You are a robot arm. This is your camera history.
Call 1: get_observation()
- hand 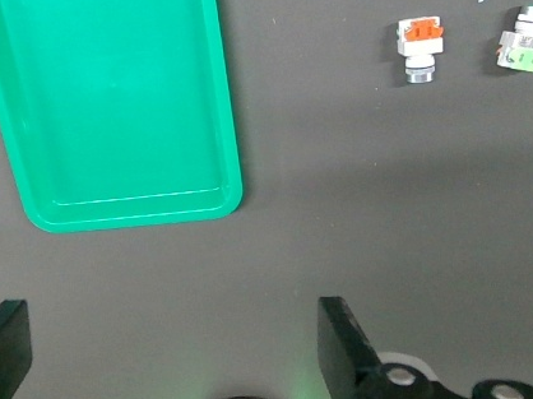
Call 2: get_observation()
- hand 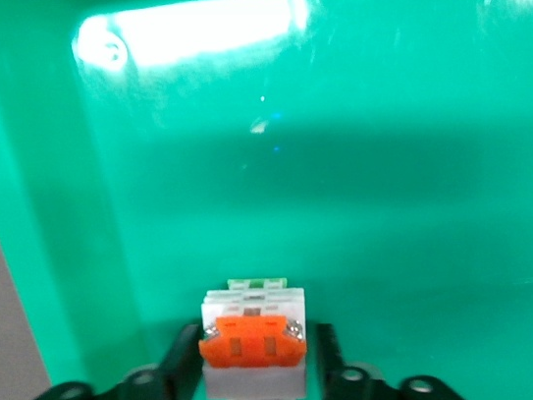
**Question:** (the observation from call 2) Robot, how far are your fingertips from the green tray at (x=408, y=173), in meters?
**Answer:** 0.100

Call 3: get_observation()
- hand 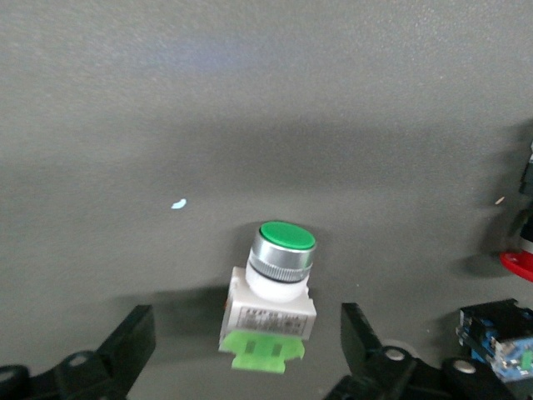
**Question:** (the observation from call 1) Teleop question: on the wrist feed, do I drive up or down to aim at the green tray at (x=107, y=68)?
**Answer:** up

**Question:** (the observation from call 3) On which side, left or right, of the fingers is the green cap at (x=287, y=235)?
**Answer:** right

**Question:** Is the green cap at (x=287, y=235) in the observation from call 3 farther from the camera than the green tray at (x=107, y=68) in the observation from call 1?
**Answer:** nope

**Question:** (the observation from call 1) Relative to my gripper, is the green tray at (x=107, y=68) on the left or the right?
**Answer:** left

